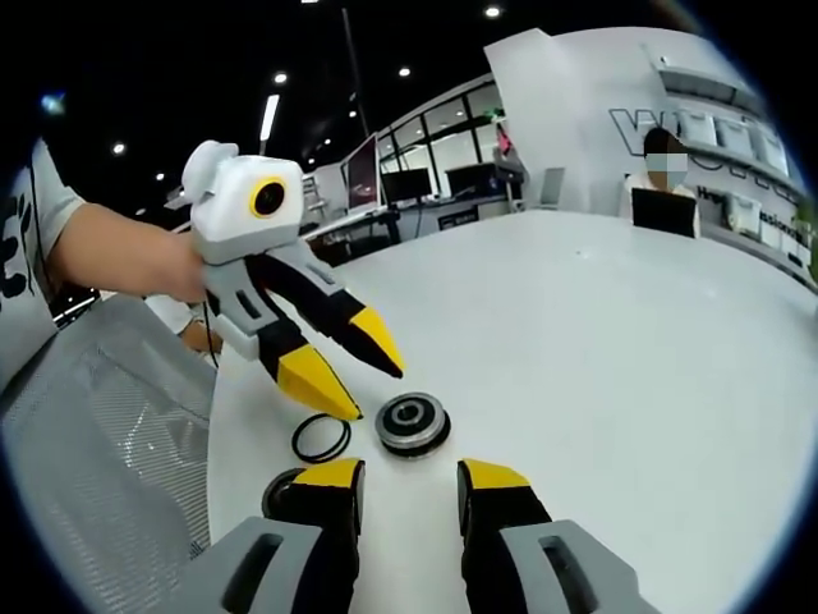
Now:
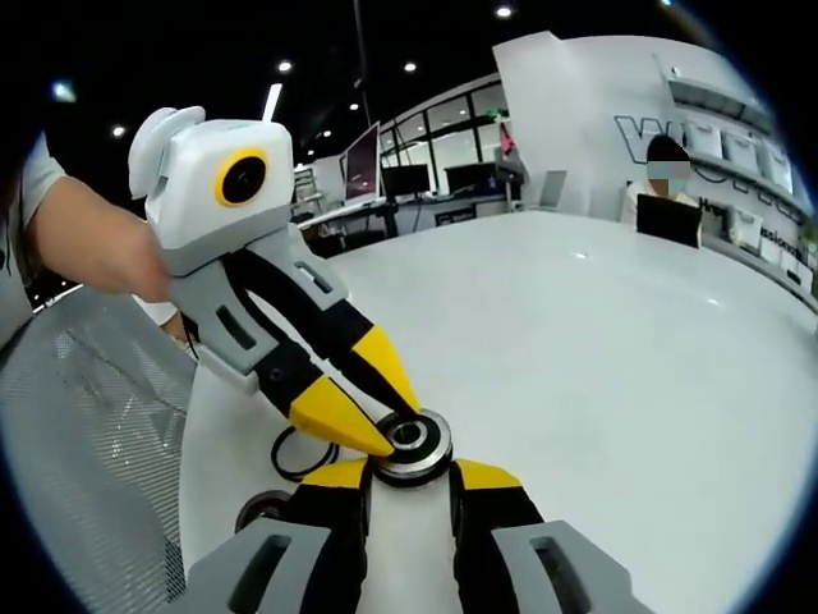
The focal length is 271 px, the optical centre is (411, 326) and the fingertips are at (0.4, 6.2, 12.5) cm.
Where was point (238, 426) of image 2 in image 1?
[260, 414]
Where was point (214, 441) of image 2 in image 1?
[238, 431]
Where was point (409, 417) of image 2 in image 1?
[409, 399]
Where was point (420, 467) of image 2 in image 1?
[418, 438]
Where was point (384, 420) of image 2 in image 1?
[390, 402]
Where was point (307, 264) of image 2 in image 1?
[314, 265]
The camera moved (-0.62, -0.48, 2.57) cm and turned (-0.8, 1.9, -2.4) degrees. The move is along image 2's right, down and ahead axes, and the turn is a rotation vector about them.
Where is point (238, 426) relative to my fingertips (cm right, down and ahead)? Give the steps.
In image 1: (260, 414)
Lens distortion: too large to triangulate
Estimated depth ≈ 16.6 cm
Right of the camera ≈ -13.2 cm
Down from the camera ≈ 7.6 cm
From the fingertips = (right, down, depth) - fingertips = (-13.2, 7.6, 16.6) - (0.4, 6.2, 12.5) = (-13.6, 1.4, 4.1) cm
Between the fingers? no
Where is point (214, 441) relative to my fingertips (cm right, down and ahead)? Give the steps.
In image 1: (238, 431)
Lens distortion: too large to triangulate
Estimated depth ≈ 15.1 cm
Right of the camera ≈ -14.9 cm
Down from the camera ≈ 8.7 cm
From the fingertips = (right, down, depth) - fingertips = (-14.9, 8.7, 15.1) - (0.4, 6.2, 12.5) = (-15.3, 2.5, 2.6) cm
Between the fingers? no
